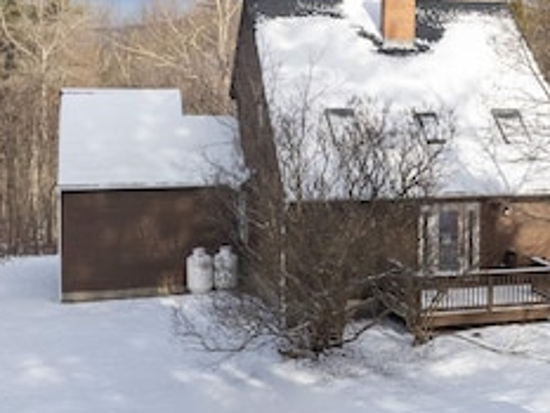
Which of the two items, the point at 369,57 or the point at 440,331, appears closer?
the point at 440,331

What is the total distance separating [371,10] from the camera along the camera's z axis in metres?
23.5

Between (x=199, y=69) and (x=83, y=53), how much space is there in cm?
886

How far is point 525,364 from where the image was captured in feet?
49.3

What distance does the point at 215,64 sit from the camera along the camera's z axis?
119 ft

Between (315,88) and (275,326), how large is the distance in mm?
6689

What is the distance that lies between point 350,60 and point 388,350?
8.00 m

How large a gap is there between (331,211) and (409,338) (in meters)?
3.06

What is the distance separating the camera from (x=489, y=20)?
76.0ft

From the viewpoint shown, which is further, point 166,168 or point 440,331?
point 166,168

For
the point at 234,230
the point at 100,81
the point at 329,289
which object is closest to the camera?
the point at 329,289

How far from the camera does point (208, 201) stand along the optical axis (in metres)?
20.8

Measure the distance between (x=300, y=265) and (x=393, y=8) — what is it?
923cm

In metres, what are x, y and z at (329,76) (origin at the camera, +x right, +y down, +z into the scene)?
(1.23, -2.93, 20.95)

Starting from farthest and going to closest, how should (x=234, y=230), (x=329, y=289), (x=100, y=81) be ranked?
(x=100, y=81) > (x=234, y=230) > (x=329, y=289)

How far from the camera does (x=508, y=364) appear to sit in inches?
593

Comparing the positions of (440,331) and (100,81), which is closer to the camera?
(440,331)

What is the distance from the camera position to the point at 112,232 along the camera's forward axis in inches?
848

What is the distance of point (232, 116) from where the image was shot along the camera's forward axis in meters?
24.8

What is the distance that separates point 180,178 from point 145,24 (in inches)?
1121

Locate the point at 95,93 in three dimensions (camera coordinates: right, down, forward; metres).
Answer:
(-4.56, -2.98, 25.49)

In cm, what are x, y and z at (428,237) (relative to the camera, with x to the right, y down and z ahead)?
(286, 58, 1718)

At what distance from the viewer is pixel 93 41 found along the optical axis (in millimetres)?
47319
